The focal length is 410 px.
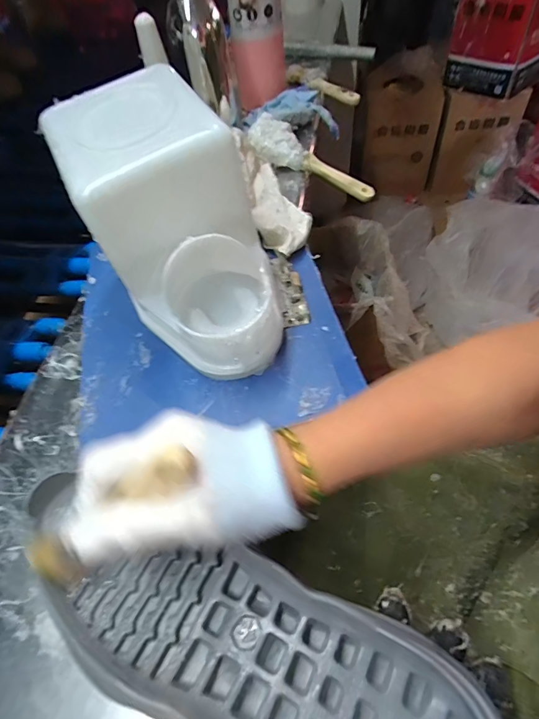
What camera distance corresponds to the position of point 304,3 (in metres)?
0.940

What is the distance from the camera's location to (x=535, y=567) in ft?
0.990

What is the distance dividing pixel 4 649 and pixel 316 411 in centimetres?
27.8

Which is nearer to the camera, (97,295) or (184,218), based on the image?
(184,218)

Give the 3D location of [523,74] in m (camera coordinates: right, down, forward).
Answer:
(0.705, -0.791, 1.124)

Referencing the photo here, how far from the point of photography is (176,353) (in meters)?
0.395

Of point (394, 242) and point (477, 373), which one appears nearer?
point (477, 373)

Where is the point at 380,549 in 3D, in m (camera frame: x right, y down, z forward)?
(0.103, 0.177, 0.377)

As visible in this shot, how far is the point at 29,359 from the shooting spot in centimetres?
45.8

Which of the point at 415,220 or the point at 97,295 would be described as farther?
the point at 415,220

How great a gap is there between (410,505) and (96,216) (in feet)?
1.261

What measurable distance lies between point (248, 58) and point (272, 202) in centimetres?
31.1

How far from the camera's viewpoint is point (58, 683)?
0.864ft

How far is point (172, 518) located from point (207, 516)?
0.059 feet

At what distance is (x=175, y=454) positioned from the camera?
20.0 cm

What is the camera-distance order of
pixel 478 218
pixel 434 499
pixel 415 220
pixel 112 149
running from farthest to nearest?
1. pixel 415 220
2. pixel 478 218
3. pixel 434 499
4. pixel 112 149

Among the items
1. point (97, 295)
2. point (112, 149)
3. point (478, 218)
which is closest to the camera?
point (112, 149)

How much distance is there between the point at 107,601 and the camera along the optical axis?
0.273 meters

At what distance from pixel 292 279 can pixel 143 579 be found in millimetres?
303

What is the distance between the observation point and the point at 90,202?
299mm

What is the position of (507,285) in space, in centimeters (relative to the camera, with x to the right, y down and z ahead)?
(62.6, -19.3, 106.6)

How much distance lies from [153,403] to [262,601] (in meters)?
0.191

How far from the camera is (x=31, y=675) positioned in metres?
0.265
